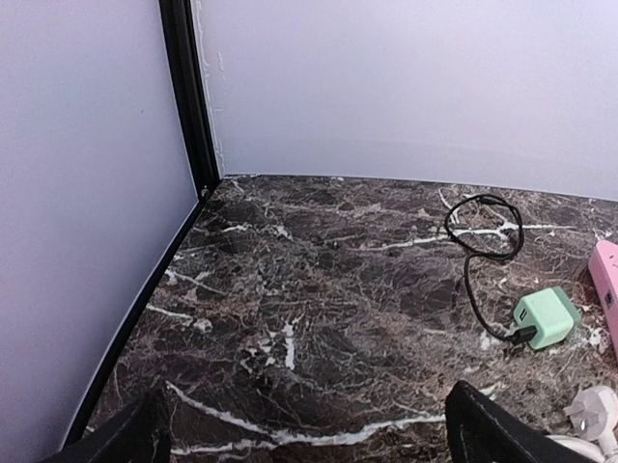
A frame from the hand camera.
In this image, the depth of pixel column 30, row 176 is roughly 7.2 in.
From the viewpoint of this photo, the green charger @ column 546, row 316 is 7.7 in away.
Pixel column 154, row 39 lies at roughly 12.5 in from the camera.
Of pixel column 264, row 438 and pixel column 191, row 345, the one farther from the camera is pixel column 191, row 345.
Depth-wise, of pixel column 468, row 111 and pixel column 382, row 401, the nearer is pixel column 382, row 401.
